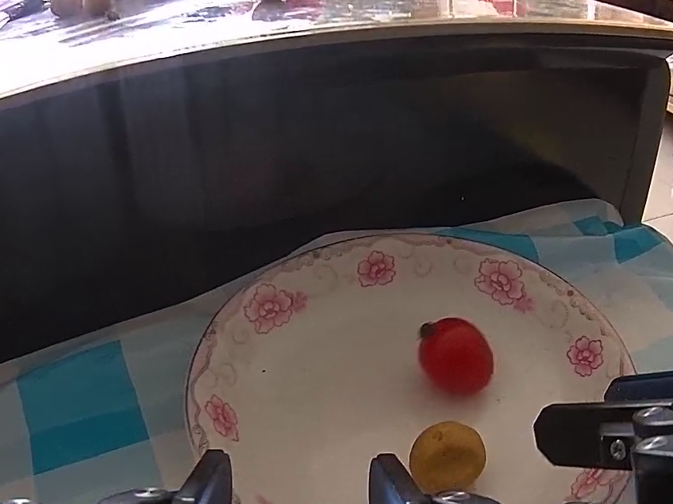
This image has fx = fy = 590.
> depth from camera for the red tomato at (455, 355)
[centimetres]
23 centimetres.
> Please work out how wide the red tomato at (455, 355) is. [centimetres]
3 centimetres.
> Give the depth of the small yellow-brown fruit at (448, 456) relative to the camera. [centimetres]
20 centimetres.
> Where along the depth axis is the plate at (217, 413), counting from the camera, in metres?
0.22 metres.
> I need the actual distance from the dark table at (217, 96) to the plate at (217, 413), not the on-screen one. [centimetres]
13 centimetres.
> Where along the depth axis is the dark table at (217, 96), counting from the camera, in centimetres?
22 centimetres.
